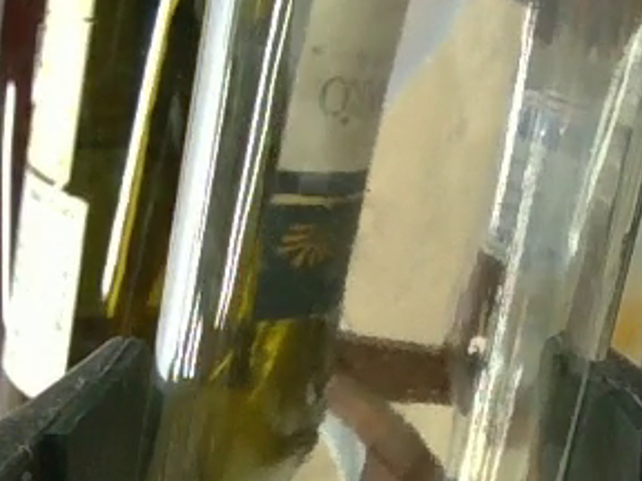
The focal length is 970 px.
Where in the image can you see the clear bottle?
(404, 150)

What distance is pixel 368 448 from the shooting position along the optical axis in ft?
0.388

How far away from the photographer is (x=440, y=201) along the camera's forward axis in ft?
0.362

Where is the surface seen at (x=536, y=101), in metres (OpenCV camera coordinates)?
(0.024, -0.016, 0.108)

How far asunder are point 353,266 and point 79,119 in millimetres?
96

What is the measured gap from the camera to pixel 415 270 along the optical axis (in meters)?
0.113

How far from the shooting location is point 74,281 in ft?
0.637

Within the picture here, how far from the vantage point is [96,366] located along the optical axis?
0.128 meters

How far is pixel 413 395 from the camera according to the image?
0.117 m

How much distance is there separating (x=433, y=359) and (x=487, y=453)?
0.050 ft

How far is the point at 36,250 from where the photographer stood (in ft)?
0.660

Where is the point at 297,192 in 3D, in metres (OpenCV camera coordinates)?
(-0.003, -0.005, 0.111)

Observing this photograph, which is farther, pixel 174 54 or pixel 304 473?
pixel 174 54

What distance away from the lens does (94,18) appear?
0.185m

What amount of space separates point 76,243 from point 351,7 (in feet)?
0.343

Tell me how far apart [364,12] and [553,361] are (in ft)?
0.161
